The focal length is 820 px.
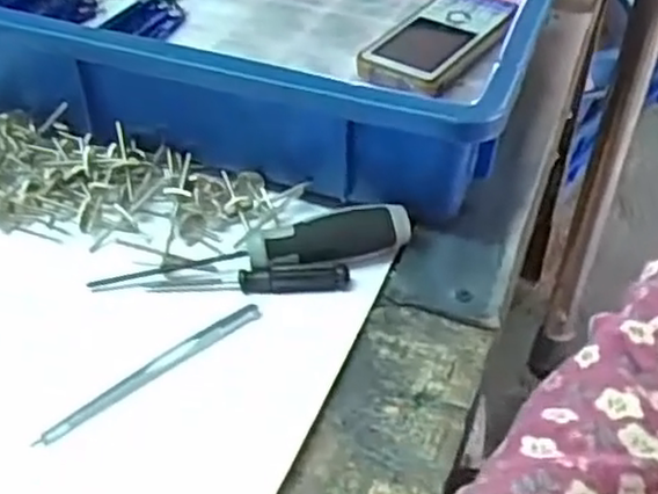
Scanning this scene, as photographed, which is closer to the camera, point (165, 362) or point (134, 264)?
point (165, 362)

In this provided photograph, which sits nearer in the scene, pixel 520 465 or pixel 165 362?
pixel 520 465

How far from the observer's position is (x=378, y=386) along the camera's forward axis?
34.3 cm

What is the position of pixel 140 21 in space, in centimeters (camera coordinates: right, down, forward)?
(-13.2, -15.8, 56.8)

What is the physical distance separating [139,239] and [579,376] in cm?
23.1

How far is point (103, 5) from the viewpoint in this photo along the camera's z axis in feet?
1.982

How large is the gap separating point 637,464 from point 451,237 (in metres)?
0.180

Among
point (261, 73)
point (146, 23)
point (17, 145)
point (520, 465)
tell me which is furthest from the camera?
point (146, 23)

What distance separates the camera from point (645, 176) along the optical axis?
1727 mm

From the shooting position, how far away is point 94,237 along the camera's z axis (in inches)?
16.08

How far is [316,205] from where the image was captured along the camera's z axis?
0.432m

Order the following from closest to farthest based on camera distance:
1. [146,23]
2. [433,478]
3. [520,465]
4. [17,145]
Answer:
[520,465] < [433,478] < [17,145] < [146,23]

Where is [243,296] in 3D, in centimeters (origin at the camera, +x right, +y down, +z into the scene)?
(-3.9, 2.2, 37.8)

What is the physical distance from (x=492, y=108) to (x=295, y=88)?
90 mm

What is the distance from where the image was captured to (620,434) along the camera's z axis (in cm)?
24.8

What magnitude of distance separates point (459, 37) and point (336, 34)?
0.089m

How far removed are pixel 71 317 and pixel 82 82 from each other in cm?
12.9

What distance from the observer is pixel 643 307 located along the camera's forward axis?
29.1 cm

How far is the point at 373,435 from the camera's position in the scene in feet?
1.065

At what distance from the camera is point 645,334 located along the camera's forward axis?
272 mm

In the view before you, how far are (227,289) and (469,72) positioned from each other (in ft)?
0.743

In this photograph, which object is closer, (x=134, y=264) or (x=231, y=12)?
(x=134, y=264)

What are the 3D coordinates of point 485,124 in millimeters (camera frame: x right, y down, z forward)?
(68, -53, 351)
